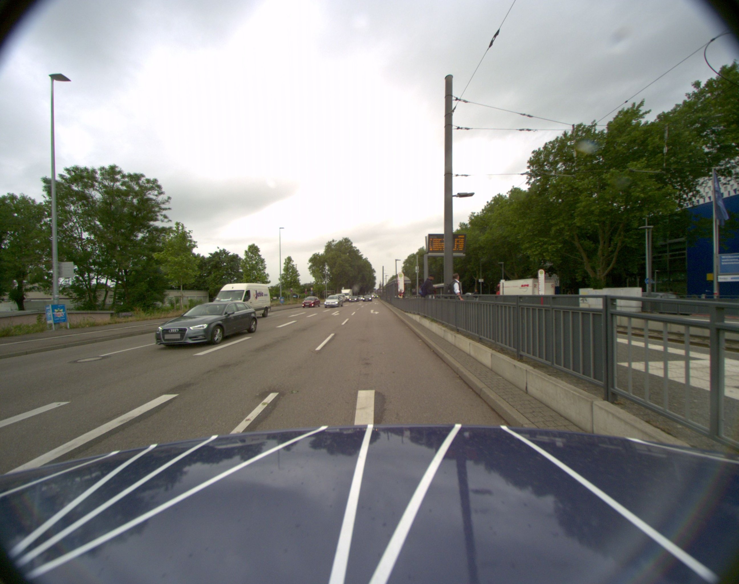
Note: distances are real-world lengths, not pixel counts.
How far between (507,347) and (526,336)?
63 centimetres

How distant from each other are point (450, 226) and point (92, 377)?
10282 millimetres

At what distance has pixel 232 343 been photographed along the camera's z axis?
9.63m

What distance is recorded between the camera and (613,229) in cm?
2937

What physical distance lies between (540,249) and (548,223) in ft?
9.92

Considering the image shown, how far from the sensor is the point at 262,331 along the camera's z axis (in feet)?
41.5

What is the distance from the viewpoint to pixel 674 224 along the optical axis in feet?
86.4

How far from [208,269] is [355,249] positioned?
4131 centimetres

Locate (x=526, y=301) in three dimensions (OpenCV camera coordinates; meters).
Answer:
(15.23, 0.62, 25.37)

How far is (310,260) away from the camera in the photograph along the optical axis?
262 ft

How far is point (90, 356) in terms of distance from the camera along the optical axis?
8062 mm

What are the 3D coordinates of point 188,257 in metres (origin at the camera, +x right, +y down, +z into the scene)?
(-15.05, -3.09, 21.38)

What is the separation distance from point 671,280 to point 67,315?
85752 mm

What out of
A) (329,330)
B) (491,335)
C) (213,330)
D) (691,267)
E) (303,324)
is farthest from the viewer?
(691,267)

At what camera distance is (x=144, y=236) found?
36.3m

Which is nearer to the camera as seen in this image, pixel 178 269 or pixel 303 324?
pixel 303 324

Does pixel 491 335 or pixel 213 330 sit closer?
pixel 491 335

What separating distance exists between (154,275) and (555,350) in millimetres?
38552

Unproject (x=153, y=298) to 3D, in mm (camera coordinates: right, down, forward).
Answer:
(-25852, 443, 30853)

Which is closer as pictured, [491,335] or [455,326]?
[491,335]

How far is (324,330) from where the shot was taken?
12172mm

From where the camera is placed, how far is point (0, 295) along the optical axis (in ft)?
88.2

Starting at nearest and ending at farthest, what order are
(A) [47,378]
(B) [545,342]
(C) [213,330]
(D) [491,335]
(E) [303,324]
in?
1. (B) [545,342]
2. (D) [491,335]
3. (A) [47,378]
4. (C) [213,330]
5. (E) [303,324]
